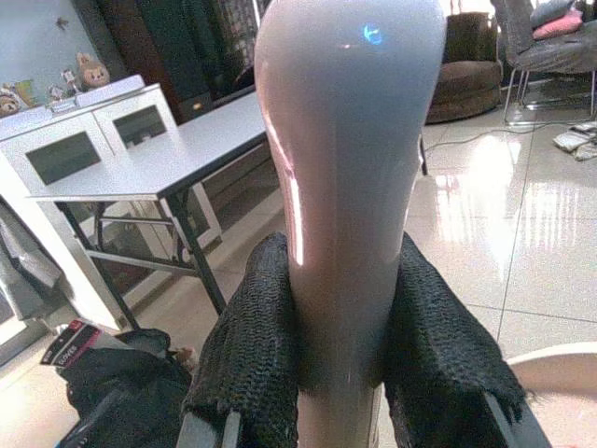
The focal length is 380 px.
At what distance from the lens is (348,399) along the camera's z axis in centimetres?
7.8

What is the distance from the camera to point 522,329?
101.5 centimetres

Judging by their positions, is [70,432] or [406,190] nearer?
[406,190]

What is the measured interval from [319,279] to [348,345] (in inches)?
0.58

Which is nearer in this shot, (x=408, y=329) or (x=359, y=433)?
(x=408, y=329)

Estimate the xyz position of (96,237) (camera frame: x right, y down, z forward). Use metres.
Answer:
(-0.647, 0.040, 1.206)

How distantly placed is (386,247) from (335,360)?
2.4 cm

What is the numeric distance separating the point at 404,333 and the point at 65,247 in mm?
1695

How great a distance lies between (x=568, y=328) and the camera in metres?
0.980

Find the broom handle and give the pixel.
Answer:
(349,187)

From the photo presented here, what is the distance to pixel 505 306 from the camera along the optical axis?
1097mm

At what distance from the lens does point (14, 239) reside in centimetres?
154.8

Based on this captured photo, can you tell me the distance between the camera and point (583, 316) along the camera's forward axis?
3.274ft

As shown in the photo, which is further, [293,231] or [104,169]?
[104,169]

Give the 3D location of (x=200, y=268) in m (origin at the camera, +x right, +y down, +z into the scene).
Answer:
(-0.234, 0.101, 0.886)

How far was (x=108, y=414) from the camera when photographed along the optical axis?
2.868 feet

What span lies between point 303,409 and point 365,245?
0.144 ft

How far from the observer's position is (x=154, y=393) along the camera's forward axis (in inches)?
35.99
